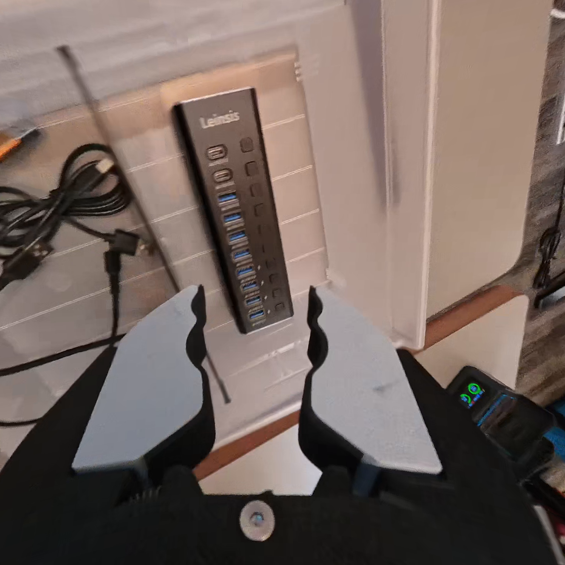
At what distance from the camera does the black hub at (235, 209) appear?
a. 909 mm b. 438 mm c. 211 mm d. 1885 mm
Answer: c.
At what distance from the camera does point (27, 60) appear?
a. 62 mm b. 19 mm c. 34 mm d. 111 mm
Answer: d.
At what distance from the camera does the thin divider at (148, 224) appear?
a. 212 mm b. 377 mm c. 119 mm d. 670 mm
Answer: a.
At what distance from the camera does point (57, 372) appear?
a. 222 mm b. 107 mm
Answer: a.
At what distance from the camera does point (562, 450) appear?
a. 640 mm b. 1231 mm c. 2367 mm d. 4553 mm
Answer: c.
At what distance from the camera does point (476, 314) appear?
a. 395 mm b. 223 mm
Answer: a.
